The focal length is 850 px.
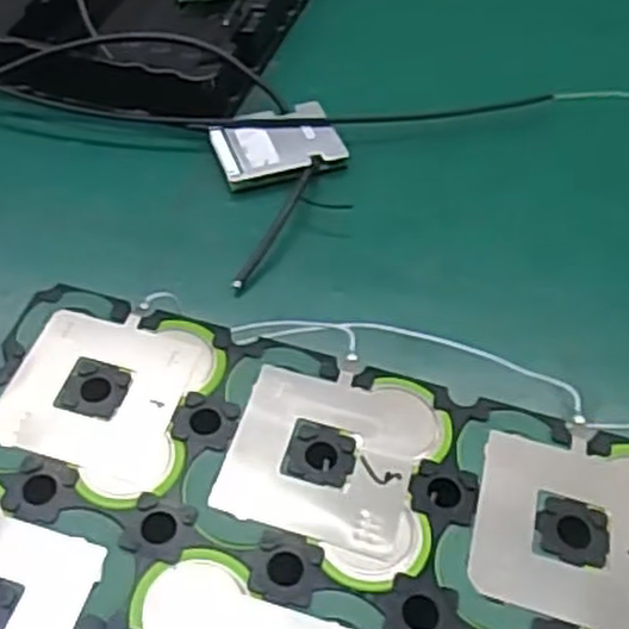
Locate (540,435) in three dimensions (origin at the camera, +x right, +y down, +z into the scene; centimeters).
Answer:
(6.4, 3.4, 25.2)

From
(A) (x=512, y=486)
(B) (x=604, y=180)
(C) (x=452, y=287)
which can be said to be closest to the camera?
(A) (x=512, y=486)

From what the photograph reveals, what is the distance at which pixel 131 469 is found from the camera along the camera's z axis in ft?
0.758

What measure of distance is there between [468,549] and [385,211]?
0.324 m

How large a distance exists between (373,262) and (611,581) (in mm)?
299

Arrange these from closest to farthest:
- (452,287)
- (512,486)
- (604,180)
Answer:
(512,486) < (452,287) < (604,180)

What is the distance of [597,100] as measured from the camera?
594mm

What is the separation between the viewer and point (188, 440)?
9.42 inches

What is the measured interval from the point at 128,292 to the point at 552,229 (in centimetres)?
25.2

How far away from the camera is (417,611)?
21.4 cm

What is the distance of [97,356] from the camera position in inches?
10.01

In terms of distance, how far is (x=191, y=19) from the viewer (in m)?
0.658

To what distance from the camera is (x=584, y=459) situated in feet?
0.810

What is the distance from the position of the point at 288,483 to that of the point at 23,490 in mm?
72

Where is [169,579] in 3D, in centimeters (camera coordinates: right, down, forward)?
(-3.6, 6.6, 21.3)

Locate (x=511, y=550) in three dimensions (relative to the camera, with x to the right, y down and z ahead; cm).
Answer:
(5.0, 6.1, 22.7)

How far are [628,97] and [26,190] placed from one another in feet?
1.362

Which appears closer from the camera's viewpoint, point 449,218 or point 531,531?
point 531,531

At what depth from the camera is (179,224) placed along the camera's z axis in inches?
20.64

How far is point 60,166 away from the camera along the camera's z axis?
0.551 m

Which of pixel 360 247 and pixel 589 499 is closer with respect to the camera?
pixel 589 499

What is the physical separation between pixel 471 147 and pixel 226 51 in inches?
6.95
